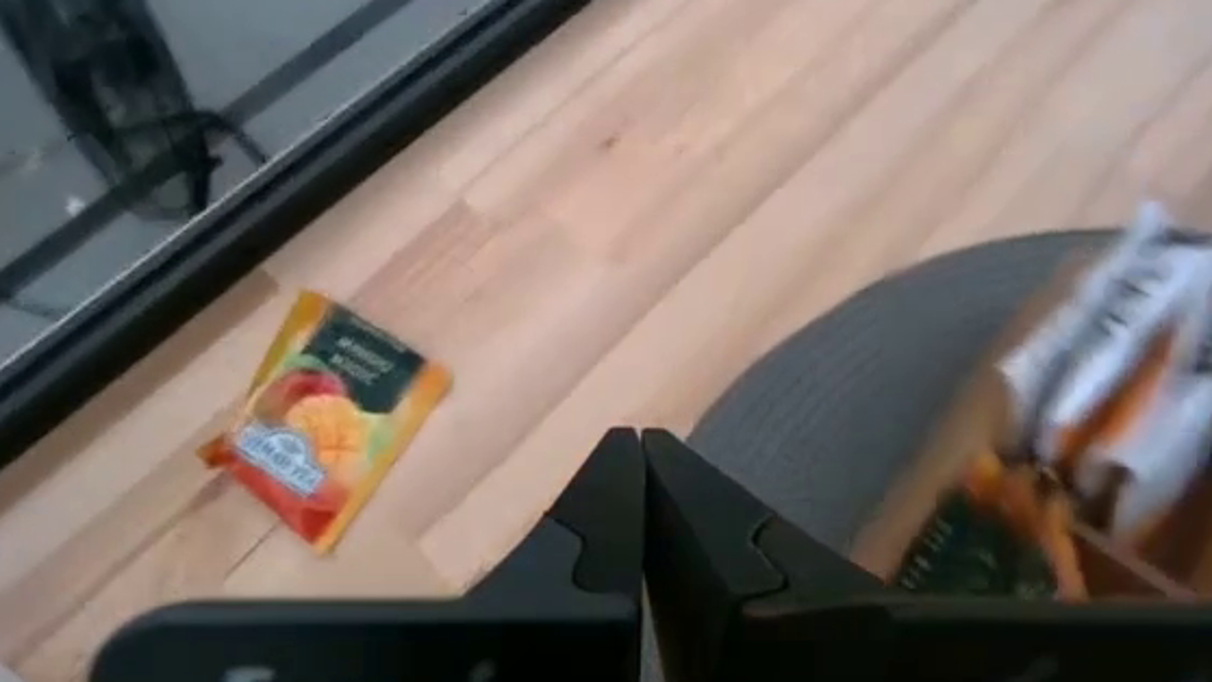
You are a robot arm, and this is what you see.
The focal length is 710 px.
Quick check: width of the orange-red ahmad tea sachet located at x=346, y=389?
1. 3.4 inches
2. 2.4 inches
2. 2.4 inches

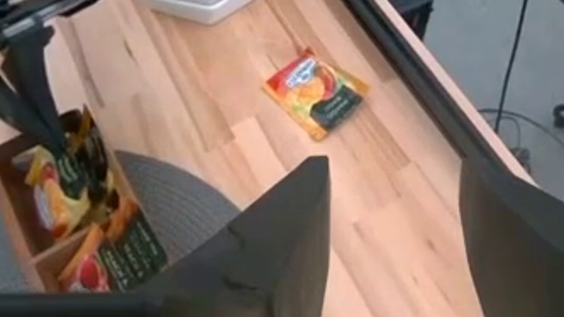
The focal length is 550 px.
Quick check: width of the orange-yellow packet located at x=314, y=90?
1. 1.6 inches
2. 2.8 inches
2. 2.8 inches

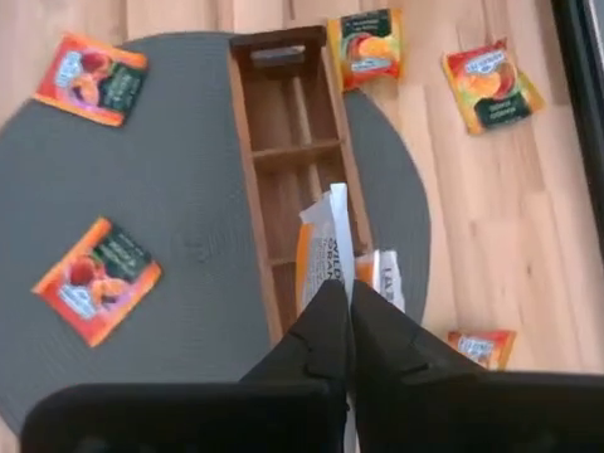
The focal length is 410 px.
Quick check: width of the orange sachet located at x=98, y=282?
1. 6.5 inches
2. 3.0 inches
2. 3.0 inches

